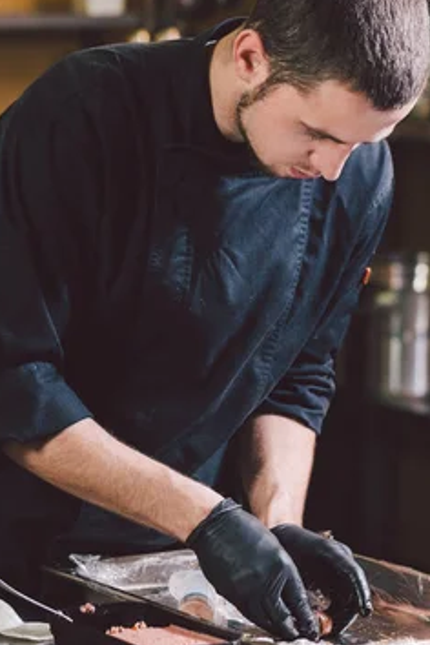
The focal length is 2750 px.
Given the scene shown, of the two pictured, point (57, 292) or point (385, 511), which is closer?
point (57, 292)

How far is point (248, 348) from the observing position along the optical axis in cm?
328

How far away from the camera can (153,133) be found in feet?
10.4

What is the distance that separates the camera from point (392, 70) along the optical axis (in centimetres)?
285

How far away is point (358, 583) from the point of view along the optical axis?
2.89 meters

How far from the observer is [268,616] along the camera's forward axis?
2.76 meters

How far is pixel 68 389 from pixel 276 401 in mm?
564

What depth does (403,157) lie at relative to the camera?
23.1 ft

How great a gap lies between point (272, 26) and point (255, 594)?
0.61 meters

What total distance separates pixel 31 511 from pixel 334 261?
0.48 meters

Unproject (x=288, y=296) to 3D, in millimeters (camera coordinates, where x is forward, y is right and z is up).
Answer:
(3308, 89, 32)

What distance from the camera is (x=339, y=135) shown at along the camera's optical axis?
9.64ft

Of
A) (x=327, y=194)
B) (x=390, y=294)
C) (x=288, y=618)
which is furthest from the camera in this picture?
(x=390, y=294)

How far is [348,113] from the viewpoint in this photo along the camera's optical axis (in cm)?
290

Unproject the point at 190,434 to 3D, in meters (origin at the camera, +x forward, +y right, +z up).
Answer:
(3.32, -0.03, -0.14)

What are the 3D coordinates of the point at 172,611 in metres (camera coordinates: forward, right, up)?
(2.74, -0.04, -0.29)

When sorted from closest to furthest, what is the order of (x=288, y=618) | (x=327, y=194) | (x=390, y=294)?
(x=288, y=618) → (x=327, y=194) → (x=390, y=294)

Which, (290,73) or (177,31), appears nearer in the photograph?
(290,73)

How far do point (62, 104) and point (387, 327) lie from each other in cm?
302

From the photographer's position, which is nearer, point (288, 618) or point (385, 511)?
point (288, 618)

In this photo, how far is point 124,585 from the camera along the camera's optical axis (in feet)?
10.1

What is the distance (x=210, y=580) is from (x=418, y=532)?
13.3 feet

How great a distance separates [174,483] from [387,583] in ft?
1.06
